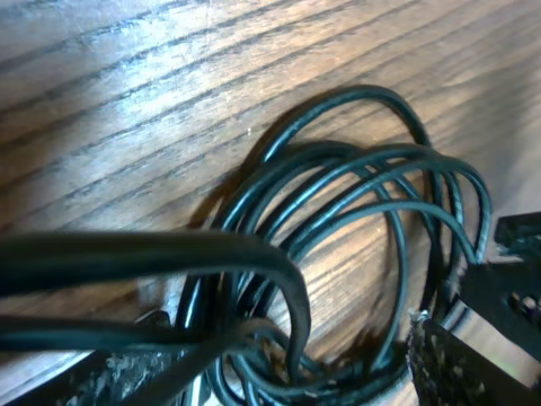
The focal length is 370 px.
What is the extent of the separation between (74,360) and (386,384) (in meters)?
0.128

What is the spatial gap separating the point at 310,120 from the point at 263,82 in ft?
0.064

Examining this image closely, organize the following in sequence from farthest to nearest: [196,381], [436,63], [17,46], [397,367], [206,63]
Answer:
[397,367] → [436,63] → [196,381] → [206,63] → [17,46]

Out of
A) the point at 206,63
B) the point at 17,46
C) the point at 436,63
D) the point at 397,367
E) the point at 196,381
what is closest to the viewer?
the point at 17,46

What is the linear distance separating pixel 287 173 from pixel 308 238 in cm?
2.5

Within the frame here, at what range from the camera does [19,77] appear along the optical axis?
0.246 ft

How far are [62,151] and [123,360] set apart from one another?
0.150ft

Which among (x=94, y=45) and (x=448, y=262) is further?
(x=448, y=262)

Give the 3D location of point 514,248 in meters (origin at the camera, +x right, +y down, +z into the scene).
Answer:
(0.133, 0.025, 0.189)

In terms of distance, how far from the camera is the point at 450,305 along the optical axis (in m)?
0.169

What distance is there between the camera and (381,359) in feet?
0.547

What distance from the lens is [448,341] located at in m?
0.075

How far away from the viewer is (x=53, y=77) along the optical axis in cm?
7.8

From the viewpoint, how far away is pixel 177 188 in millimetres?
99

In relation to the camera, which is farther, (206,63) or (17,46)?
(206,63)

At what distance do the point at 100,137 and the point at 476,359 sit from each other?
0.299 ft

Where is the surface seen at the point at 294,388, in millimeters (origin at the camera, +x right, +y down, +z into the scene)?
(9, 66, 129)

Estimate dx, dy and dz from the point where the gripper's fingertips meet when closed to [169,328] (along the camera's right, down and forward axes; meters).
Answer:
(-0.033, -0.001, 0.003)

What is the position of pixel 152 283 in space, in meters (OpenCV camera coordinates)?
(-0.032, 0.022, 0.103)

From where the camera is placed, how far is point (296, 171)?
11.2 centimetres

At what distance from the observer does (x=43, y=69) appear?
7.7 cm

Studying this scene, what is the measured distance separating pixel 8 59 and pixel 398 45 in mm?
114

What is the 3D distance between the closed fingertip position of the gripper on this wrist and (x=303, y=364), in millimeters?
58

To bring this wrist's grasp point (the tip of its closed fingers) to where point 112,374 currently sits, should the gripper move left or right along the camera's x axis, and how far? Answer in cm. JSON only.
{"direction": "left", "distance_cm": 3.5}

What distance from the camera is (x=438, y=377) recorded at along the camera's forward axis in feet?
0.255

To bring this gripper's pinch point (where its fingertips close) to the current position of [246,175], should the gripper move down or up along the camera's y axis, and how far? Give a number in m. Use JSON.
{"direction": "up", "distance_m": 0.042}

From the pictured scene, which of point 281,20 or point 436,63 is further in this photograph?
point 436,63
